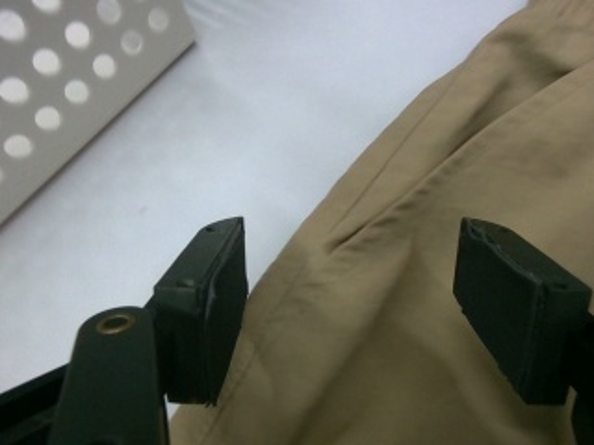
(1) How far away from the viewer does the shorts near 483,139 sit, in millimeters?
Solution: Approx. 127 millimeters
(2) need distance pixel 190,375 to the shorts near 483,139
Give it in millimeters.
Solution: Approx. 111 millimeters
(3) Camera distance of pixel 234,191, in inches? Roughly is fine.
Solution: Approx. 6 inches
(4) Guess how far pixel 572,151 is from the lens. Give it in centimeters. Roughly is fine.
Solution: Approx. 12 centimeters
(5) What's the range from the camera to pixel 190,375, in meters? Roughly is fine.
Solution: Approx. 0.07 meters
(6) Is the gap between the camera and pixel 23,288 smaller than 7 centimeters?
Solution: No
